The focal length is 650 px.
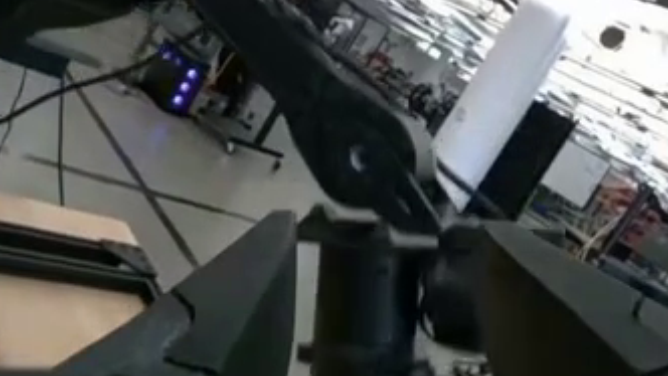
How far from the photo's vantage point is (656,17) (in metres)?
4.558

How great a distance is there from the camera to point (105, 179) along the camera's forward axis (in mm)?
3268

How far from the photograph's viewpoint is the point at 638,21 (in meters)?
4.736

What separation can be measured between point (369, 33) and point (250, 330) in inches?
215.86

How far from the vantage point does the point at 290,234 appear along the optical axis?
0.325 ft

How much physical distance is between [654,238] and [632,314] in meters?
3.518

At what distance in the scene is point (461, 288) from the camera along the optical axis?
1.107 ft

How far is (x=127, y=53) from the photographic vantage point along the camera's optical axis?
537.2 cm

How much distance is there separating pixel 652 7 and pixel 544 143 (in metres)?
1.345

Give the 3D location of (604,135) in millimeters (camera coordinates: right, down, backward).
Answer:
(2046, -401, -4957)

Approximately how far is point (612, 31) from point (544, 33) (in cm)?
57.2

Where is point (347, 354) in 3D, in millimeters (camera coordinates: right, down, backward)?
(7, 86, -351)

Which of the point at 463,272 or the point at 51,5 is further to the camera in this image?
the point at 51,5

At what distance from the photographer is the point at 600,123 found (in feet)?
16.301

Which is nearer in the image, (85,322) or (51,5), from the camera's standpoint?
(51,5)

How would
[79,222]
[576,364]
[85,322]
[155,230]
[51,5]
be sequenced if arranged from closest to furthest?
[576,364], [51,5], [85,322], [79,222], [155,230]

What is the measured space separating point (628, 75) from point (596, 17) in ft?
1.720

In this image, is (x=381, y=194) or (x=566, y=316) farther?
(x=381, y=194)

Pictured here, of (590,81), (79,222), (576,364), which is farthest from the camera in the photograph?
(590,81)

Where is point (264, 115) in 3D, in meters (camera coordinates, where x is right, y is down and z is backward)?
(-0.548, -0.576, -5.139)

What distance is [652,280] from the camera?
3181 millimetres

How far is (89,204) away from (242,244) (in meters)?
3.069

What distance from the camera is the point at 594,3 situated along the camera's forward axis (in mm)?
4966
